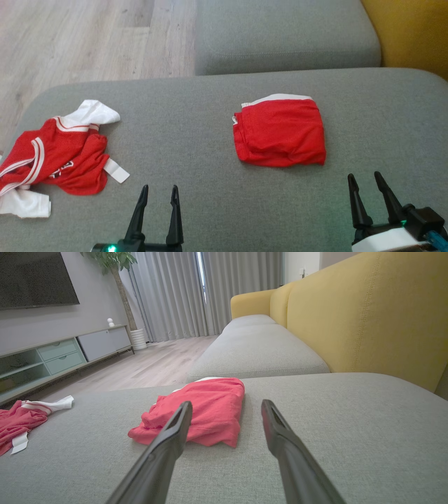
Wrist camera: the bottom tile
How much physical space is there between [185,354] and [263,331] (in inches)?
58.26

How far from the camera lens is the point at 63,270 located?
79.93 inches

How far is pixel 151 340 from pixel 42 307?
2.057 m

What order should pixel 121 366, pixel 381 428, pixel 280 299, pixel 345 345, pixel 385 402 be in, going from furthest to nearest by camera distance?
1. pixel 121 366
2. pixel 280 299
3. pixel 345 345
4. pixel 385 402
5. pixel 381 428

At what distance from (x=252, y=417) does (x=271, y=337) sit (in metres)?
0.748

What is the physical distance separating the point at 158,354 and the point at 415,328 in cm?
270.1

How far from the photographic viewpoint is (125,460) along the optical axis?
249 millimetres

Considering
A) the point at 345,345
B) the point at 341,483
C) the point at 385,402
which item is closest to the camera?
the point at 341,483

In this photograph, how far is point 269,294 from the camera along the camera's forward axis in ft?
8.024

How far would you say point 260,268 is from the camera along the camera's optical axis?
3.055 meters

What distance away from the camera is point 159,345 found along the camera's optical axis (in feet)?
11.129

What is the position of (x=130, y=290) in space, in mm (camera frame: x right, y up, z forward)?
(-1887, 2048, 3421)

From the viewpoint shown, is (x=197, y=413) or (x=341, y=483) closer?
(x=341, y=483)

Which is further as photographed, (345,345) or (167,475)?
(345,345)

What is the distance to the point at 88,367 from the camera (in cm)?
257.6

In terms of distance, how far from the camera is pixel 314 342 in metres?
0.792

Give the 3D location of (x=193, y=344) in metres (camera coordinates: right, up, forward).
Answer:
(-0.521, 0.820, 2.980)

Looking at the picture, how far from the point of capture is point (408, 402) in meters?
0.290

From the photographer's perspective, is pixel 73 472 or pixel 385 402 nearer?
pixel 73 472

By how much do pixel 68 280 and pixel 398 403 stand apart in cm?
328.7

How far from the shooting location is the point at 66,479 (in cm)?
23.4

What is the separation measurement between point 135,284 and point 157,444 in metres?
4.363

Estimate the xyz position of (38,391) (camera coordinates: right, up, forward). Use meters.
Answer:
(-2.109, 0.010, 1.870)
